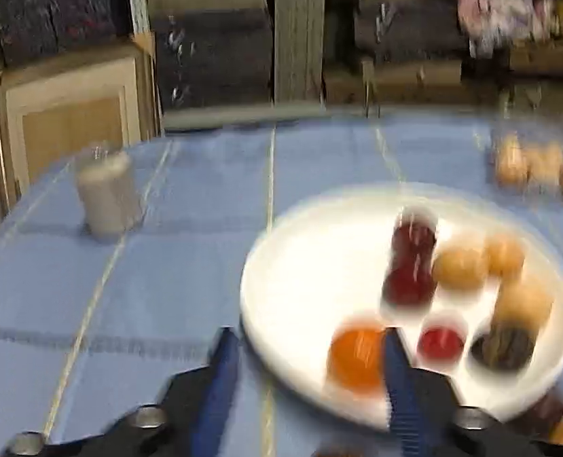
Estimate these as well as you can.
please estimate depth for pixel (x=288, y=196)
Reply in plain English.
47.3 centimetres.
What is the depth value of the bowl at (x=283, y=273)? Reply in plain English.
The depth is 33.7 centimetres.
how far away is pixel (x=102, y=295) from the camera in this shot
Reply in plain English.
35.2 centimetres or so.
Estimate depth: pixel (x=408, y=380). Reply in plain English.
Approximately 9.1 centimetres.
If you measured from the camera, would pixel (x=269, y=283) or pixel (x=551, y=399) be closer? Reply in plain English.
Pixel (x=551, y=399) sits closer.
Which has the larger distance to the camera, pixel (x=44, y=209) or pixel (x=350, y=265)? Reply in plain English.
Pixel (x=44, y=209) is further away.
